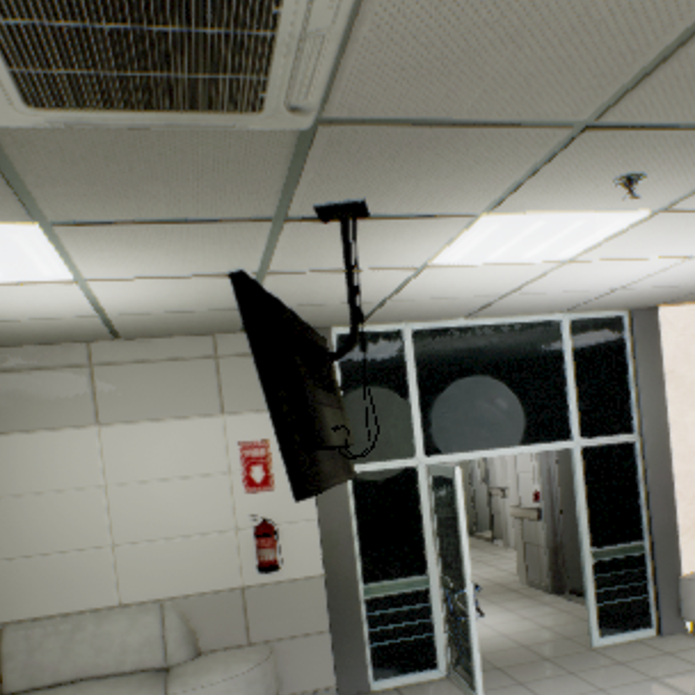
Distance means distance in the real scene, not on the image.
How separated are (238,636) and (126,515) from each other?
1.40m

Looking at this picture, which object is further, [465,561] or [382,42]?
[465,561]

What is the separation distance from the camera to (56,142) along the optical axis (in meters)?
2.58

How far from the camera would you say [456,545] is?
231 inches

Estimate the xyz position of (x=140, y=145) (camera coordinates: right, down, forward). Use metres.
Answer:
(-0.67, -0.64, 2.65)

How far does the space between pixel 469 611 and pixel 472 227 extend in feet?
10.4

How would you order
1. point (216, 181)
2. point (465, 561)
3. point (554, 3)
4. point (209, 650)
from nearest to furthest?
point (554, 3) → point (216, 181) → point (465, 561) → point (209, 650)

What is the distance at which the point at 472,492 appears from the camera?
15780 millimetres

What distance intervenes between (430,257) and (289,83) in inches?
93.9

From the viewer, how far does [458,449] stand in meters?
6.73

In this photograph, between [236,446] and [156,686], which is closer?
[156,686]

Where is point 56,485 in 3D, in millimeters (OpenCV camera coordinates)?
(-2336, 1166, 6001)

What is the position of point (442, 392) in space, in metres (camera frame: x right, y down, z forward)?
(0.90, 0.46, 6.79)

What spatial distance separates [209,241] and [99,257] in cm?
58

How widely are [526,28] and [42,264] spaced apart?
8.97 ft

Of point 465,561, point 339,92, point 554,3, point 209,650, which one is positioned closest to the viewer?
point 554,3

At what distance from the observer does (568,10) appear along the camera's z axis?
2.05 meters

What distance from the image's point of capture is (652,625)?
6807 mm

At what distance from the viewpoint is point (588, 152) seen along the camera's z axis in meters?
3.03

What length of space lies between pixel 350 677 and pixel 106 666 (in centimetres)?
206

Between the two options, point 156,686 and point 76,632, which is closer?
point 156,686

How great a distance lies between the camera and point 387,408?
6664mm

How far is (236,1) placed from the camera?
5.96 feet
